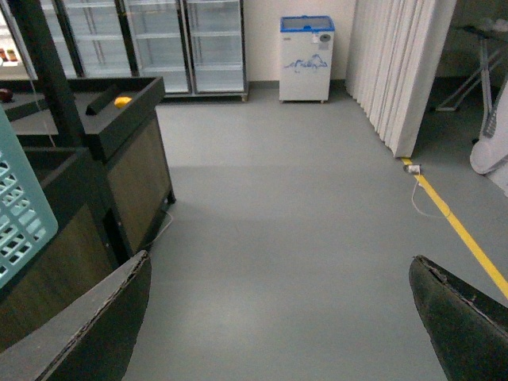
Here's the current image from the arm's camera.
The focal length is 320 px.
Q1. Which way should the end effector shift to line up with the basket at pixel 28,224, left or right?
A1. left

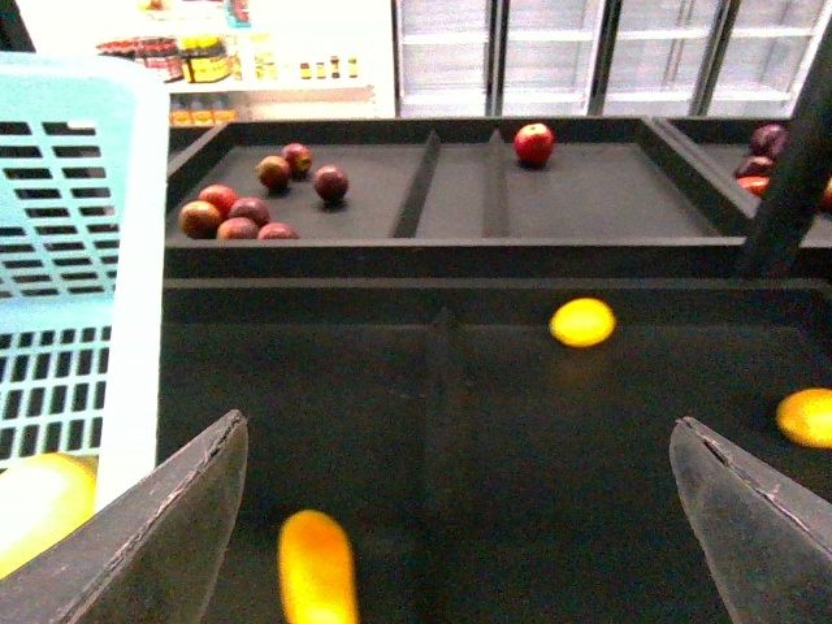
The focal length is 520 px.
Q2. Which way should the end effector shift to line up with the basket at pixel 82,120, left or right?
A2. left

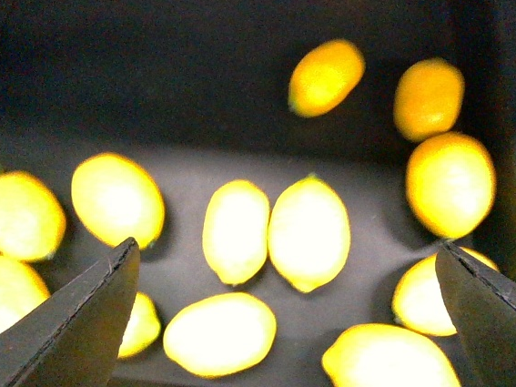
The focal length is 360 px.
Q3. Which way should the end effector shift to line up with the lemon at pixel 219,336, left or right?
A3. left

